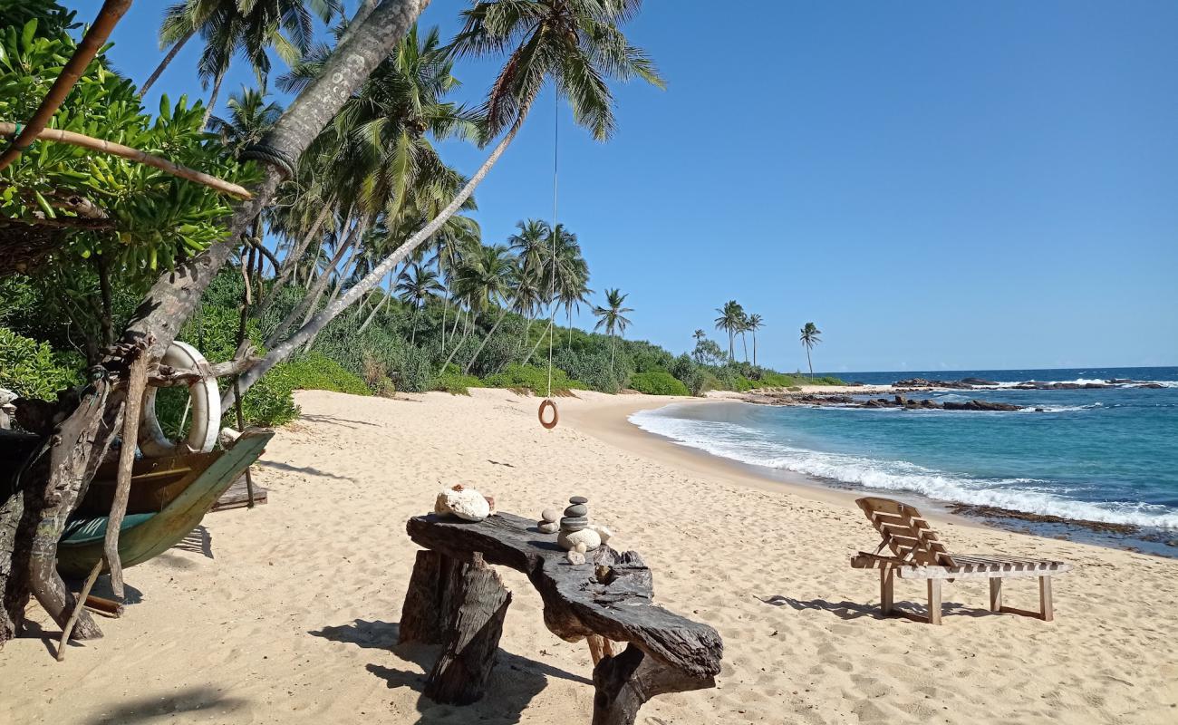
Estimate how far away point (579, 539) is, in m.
3.21
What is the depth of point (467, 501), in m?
3.68
